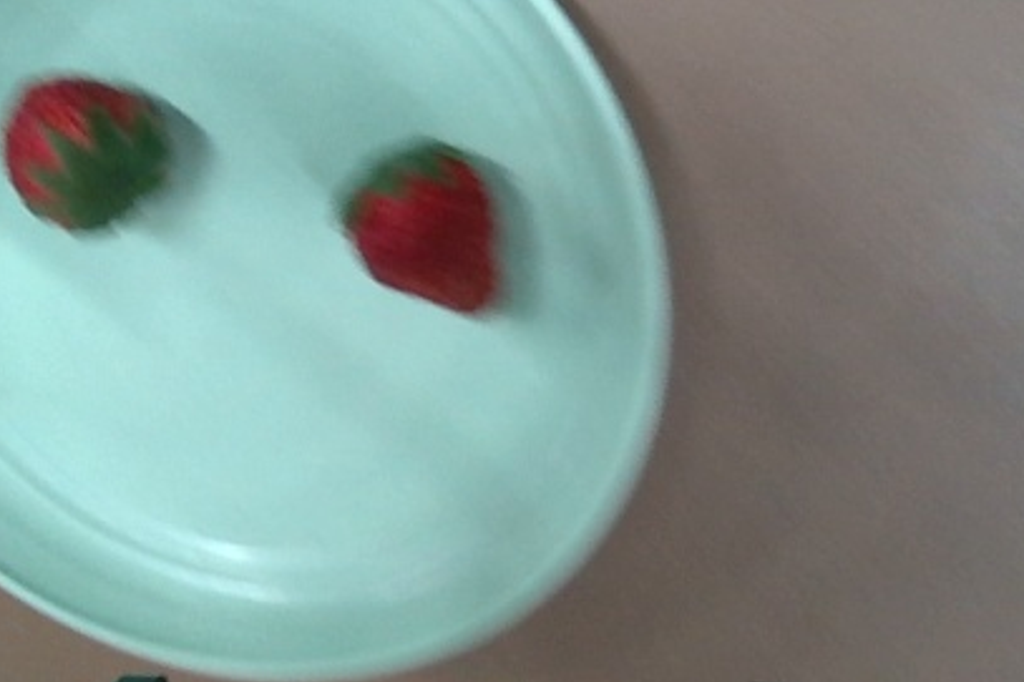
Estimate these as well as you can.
What depth would a depth sensor at the camera report for the plate at pixel (237, 459)?
a: 14.6 cm
b: 24.8 cm
c: 5.1 cm
d: 8.6 cm
Answer:
b
What's the range from the camera to the red strawberry at pixel (86, 144)?
a: 18.9 cm
b: 32.9 cm
c: 57.3 cm
Answer:
a
In the real world, how wide is the red strawberry at pixel (86, 144)?
a: 5.6 cm
b: 3.1 cm
Answer:
b
How much is the distance from the plate at pixel (237, 459) to the red strawberry at pixel (86, 144)?
a: 14.8 cm
b: 24.4 cm
c: 9.0 cm
Answer:
c
